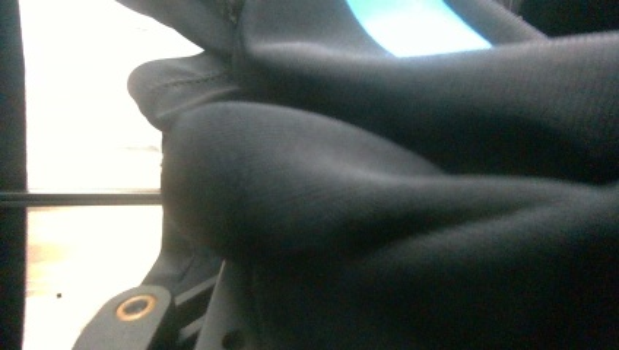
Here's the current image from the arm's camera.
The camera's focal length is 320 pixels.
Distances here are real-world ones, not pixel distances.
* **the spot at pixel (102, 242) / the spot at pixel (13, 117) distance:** 0.554 meters
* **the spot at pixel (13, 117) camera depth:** 0.831 meters
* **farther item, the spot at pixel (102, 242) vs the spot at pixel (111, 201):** the spot at pixel (102, 242)
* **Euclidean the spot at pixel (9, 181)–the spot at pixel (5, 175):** 0.017 meters
